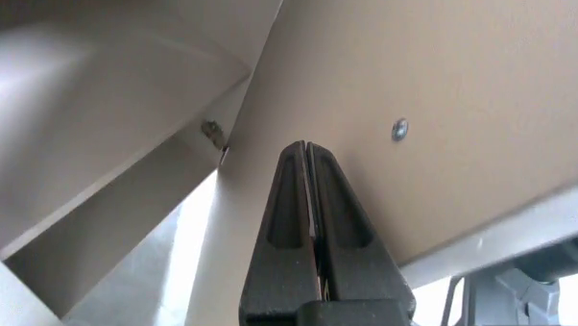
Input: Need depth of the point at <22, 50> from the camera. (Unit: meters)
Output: Roughly 0.356m
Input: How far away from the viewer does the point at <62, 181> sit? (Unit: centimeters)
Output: Roughly 29.1cm
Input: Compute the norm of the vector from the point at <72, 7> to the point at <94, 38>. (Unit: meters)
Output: Roughly 0.067m
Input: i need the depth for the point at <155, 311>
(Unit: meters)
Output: Roughly 0.606m
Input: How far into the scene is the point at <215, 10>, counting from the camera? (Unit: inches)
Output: Roughly 17.8in
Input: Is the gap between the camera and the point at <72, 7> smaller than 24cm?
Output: Nope
